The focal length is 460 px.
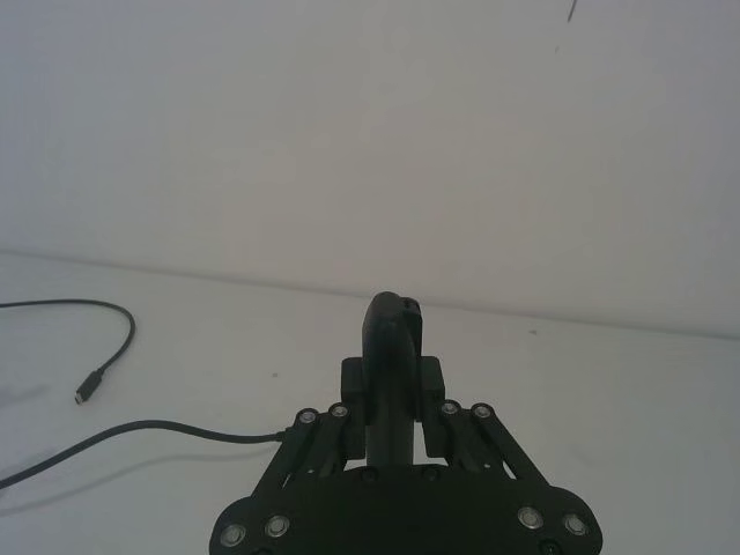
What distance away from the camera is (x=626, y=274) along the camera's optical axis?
0.544 metres

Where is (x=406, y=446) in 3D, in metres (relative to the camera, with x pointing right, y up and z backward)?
(0.012, -0.060, -0.160)

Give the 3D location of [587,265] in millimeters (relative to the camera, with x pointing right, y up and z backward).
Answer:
(260, 15, -545)

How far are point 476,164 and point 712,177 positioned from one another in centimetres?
24.3

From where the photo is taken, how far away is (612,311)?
0.576 metres

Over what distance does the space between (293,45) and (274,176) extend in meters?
0.147

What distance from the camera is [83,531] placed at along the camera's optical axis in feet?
1.081

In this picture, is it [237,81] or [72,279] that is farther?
[72,279]

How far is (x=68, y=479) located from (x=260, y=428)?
15.4 centimetres

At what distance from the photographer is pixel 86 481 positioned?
362mm

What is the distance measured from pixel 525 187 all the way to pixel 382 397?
0.416m

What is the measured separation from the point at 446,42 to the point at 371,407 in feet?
1.342

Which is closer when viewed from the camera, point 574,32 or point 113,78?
point 574,32

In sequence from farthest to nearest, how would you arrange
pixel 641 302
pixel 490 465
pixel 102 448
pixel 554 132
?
pixel 641 302
pixel 554 132
pixel 102 448
pixel 490 465

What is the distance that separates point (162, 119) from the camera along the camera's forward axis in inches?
20.90

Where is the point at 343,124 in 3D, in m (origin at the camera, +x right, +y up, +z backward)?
(-0.031, 0.170, -0.504)

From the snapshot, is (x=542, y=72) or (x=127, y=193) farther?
(x=127, y=193)

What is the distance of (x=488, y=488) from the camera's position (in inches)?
4.19

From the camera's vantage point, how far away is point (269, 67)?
48.4 centimetres

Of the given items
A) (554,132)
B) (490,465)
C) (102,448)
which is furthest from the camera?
(554,132)

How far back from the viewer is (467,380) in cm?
47.6

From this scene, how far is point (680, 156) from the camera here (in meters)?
0.467

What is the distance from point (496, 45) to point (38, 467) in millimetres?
554
